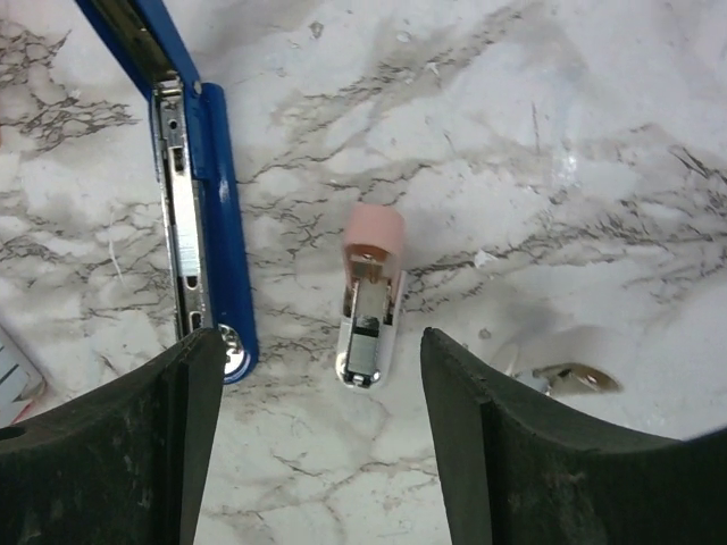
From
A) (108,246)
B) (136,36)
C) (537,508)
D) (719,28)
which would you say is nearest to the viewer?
(537,508)

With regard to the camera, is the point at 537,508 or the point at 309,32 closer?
the point at 537,508

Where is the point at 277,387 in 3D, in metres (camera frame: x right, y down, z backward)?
(-0.046, 0.062, -0.262)

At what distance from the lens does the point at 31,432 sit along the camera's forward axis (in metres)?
0.071

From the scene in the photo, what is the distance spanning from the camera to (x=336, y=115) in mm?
236

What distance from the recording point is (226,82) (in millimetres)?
240

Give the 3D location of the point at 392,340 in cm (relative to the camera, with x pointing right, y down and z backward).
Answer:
(1.4, 3.3, -24.2)

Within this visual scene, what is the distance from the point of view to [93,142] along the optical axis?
25.3 cm

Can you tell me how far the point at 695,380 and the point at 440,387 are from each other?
7.13 inches

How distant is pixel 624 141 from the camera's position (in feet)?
0.732

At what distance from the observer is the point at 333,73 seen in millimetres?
233

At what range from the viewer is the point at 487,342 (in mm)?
244

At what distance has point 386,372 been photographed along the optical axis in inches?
9.70

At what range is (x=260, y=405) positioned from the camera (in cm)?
26.5

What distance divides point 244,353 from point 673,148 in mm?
222

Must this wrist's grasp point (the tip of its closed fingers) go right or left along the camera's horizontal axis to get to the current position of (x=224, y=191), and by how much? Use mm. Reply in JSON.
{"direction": "left", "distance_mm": 56}

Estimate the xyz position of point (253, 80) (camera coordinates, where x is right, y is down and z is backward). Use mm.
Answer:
(-54, -94, -238)

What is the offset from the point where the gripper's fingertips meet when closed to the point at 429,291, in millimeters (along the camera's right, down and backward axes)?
(45, -10, -95)

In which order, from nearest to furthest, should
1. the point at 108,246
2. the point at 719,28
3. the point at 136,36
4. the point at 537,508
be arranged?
the point at 537,508 → the point at 136,36 → the point at 719,28 → the point at 108,246

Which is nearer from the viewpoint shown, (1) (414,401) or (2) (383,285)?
(2) (383,285)

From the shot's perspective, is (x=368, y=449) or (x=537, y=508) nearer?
(x=537, y=508)

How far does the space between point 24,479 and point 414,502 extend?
0.240 meters

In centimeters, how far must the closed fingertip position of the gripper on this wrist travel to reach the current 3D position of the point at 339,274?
10.1

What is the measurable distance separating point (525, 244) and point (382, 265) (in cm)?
8.5

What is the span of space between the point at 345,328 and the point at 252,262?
0.195ft

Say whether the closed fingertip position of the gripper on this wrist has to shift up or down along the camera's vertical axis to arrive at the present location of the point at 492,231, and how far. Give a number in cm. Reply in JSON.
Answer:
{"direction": "up", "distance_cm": 3.9}

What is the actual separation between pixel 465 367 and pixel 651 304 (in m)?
0.167
